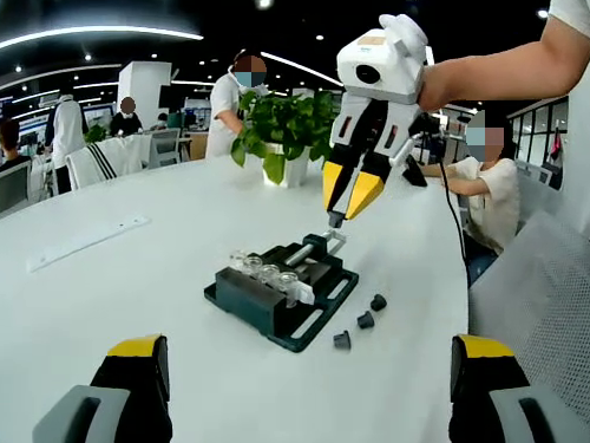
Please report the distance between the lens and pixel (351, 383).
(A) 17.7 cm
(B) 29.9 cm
A
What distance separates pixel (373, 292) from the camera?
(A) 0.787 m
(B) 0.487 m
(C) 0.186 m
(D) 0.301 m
D
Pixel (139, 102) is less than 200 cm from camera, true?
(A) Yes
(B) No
B
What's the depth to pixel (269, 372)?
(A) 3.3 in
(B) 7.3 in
B
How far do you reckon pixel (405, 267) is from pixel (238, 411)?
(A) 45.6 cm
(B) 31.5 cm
B
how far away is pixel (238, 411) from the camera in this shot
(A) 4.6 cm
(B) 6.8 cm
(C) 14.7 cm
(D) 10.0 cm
C
